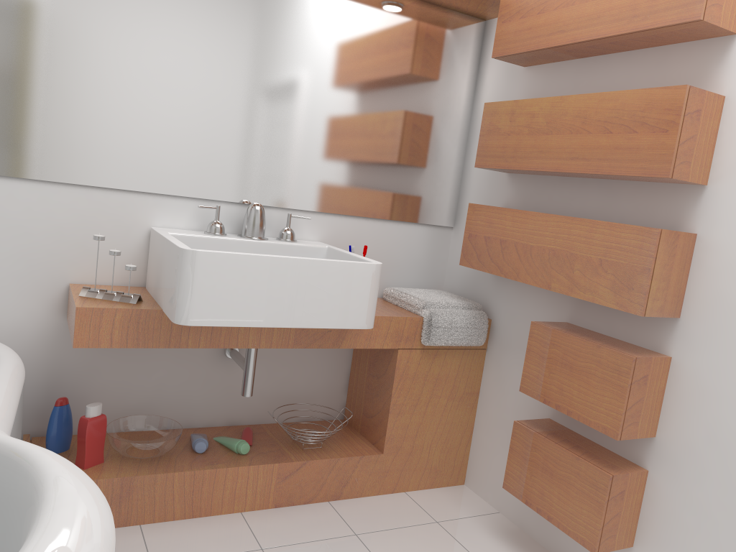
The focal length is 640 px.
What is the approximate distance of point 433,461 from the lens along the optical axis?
2.56 metres

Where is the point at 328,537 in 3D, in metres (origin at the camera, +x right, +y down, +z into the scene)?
(-0.13, 0.87, 2.12)

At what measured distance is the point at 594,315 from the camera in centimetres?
211

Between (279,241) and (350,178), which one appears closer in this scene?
(279,241)

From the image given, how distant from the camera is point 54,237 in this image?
2.10 m

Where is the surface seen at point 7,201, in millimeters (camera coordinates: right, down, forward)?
(-1143, -236, 2021)

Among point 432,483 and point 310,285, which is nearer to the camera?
point 310,285

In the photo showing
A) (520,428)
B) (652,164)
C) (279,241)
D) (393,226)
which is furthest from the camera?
(393,226)

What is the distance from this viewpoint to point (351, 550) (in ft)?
6.77

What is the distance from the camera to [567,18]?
2.07 meters

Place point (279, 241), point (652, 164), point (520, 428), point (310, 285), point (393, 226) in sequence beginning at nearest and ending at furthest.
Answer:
point (652, 164) → point (310, 285) → point (520, 428) → point (279, 241) → point (393, 226)

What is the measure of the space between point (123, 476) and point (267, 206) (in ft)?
3.47

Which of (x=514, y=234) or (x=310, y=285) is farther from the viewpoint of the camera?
(x=514, y=234)

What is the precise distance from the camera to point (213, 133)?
227cm

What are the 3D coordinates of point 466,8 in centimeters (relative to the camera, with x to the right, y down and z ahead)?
(40, -108, 258)

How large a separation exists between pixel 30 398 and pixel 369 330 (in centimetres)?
118

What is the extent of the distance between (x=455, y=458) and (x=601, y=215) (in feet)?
3.77

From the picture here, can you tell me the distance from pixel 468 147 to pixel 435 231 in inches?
15.2

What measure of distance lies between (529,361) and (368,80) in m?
1.24

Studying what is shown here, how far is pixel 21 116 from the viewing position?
6.52 feet

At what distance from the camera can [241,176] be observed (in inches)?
92.3

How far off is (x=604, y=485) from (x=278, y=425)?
1.28 metres

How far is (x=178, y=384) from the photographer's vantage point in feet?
7.82
